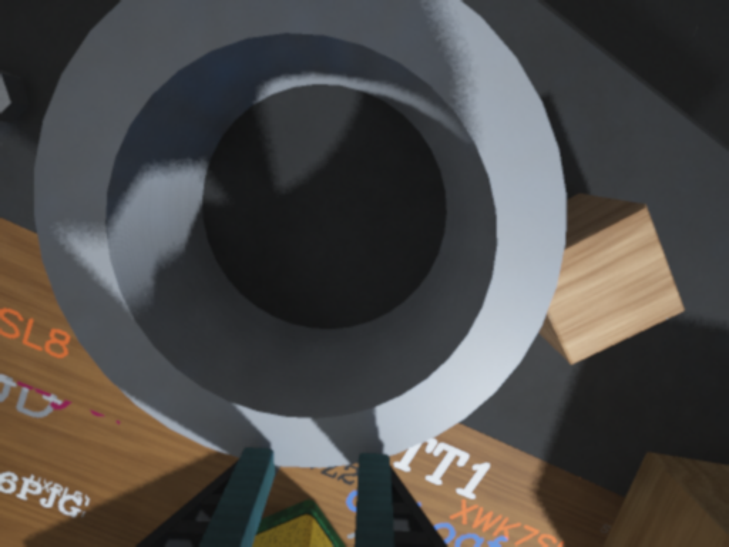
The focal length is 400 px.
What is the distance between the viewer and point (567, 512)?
157 millimetres

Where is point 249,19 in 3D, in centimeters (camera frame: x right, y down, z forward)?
(-1.9, -4.3, 6.7)

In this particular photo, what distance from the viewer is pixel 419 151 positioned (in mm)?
119

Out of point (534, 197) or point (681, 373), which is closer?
point (534, 197)

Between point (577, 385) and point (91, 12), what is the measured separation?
0.622 feet

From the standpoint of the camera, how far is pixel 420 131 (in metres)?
0.115

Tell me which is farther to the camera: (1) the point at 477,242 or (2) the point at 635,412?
(2) the point at 635,412

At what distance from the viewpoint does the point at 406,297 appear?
0.432 ft

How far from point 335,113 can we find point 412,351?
71mm

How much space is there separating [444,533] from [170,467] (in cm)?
11.1

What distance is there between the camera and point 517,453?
14.9 centimetres

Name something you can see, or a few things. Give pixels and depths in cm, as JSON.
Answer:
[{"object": "block", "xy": [608, 278], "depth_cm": 9.8}]

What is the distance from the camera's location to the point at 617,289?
0.324 feet

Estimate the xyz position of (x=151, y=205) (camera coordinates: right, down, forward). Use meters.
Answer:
(-0.049, -0.016, 0.092)

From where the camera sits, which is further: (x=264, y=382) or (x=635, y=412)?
(x=635, y=412)

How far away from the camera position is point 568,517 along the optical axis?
158mm

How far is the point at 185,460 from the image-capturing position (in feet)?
0.489

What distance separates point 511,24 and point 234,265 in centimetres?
10.8
